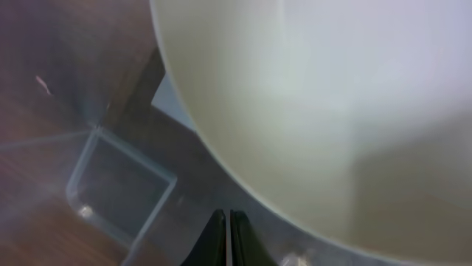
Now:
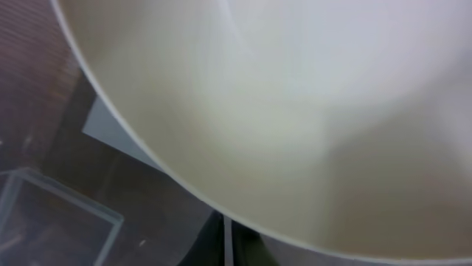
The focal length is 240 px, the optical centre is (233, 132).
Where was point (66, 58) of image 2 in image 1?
[141, 36]
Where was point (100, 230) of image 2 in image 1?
[158, 186]
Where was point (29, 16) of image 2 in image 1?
out of view
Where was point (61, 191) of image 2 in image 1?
[129, 150]
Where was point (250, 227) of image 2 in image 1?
on the gripper
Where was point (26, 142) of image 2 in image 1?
[104, 106]
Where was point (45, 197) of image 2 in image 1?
[115, 154]
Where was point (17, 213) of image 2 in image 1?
[93, 164]
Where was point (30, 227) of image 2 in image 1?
[103, 176]
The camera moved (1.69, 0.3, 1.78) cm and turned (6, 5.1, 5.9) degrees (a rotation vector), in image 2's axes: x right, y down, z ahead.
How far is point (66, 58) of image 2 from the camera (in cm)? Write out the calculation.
In image 1: (141, 36)
Lens distortion: small
With the camera's turn undone = (141, 36) rotated by (-6, -5.1, -5.9) degrees = (111, 72)
Disparity in x = 111 - 66 = 45 px
Pixels from centre = 111 - 233 = -122 px
Depth = (focal length · move right - pixels from centre · move ahead) / disparity = (240 · 1.69 - (-122) · 1.78) / 45 = (405.6 - (-217.16)) / 45 = 622.76 / 45 = 13.8 cm
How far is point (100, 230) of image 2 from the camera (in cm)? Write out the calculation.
In image 1: (158, 186)
Lens distortion: small
With the camera's turn undone = (158, 186) rotated by (-6, -5.1, -5.9) degrees = (139, 225)
Disparity in x = 139 - 100 = 39 px
Pixels from centre = 139 - 233 = -94 px
Depth = (focal length · move right - pixels from centre · move ahead) / disparity = (240 · 1.69 - (-94) · 1.78) / 39 = (405.6 - (-167.32)) / 39 = 572.92 / 39 = 14.7 cm
